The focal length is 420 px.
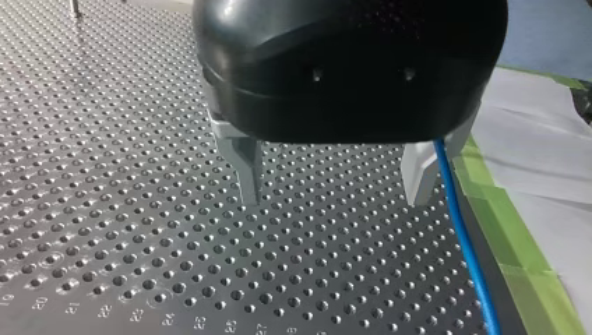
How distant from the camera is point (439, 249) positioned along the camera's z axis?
14.44 inches

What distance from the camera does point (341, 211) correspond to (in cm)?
38.5

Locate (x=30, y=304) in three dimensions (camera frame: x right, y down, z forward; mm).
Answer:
(-168, 77, 263)

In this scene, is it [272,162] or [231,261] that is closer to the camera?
[231,261]

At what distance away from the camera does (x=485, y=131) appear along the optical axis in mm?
576

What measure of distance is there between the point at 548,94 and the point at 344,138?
0.79 m

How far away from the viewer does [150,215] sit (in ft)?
1.12

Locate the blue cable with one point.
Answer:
(461,236)

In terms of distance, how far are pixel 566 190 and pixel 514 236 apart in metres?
0.14

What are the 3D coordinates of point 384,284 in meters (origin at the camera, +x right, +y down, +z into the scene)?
(0.065, 0.081, 0.331)

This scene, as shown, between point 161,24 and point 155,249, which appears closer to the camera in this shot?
point 155,249

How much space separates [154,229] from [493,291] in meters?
0.27

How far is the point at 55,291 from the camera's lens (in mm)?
274

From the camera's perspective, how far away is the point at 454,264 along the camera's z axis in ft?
1.16

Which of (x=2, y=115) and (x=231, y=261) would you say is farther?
(x=2, y=115)

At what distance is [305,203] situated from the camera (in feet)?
1.27

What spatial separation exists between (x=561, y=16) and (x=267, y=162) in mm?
975

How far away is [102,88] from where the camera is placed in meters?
0.49
